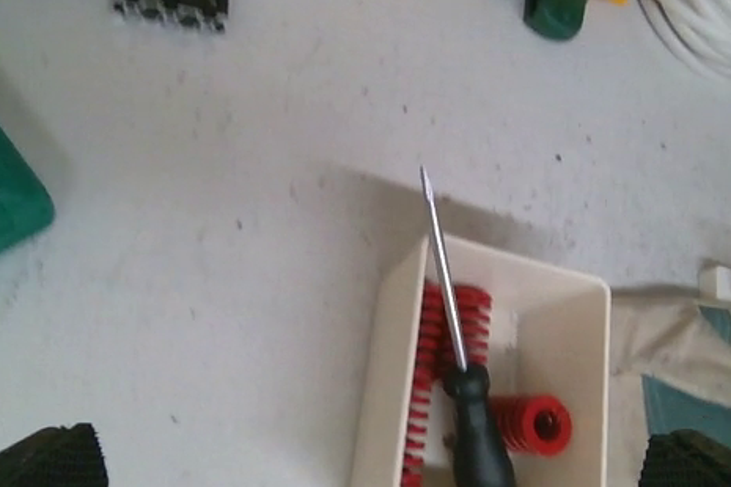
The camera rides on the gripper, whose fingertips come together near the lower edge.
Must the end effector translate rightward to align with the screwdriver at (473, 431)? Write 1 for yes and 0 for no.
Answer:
1
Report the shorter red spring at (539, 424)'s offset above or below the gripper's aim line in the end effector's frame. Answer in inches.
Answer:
5.8 inches down
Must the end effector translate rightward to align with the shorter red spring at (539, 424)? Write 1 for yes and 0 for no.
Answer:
1
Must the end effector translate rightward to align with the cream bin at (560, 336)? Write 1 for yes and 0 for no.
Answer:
1
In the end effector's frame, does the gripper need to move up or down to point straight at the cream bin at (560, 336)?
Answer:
down
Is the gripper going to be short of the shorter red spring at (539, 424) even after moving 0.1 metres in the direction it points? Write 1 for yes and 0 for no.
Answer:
1
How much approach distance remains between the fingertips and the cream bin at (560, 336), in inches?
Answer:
8.3 inches
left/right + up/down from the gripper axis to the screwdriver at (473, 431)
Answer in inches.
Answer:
1.8 inches right / 5.4 inches down
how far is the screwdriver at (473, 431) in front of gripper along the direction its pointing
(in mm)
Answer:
161 millimetres
